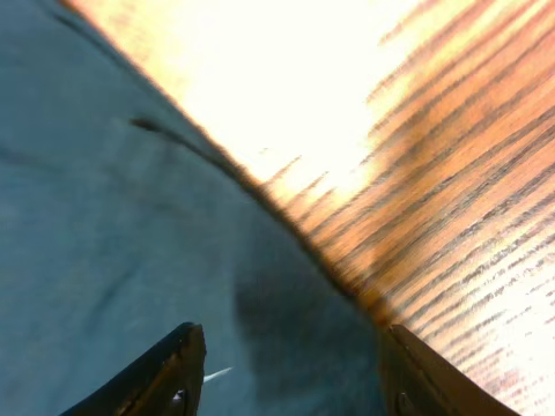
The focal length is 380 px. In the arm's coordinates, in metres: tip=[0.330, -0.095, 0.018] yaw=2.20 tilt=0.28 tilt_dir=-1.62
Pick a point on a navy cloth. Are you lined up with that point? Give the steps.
Navy cloth: pixel (100, 238)
Spot straight below the gripper: (305, 302)
Offset right in the image: about -0.072 m
Offset up in the image: about 0.014 m
Image right, in the arm's axes = (cos(yaw), sin(yaw)) = (cos(2.20), sin(2.20)) = (-0.589, 0.808)
Image up, in the arm's axes = (-sin(yaw), cos(yaw)) = (-0.808, -0.589)
Move = offset right * image right + offset up * image up = -0.072 * (-0.589, 0.808) + 0.014 * (-0.808, -0.589) = (0.031, -0.066) m
Goal = tip + move = (0.330, -0.095) + (0.031, -0.066) = (0.361, -0.161) m
Distance to move = sqrt(0.031^2 + (-0.066)^2) = 0.073 m
Lined up (within 0.02 m)? 0.073 >= 0.02, so no
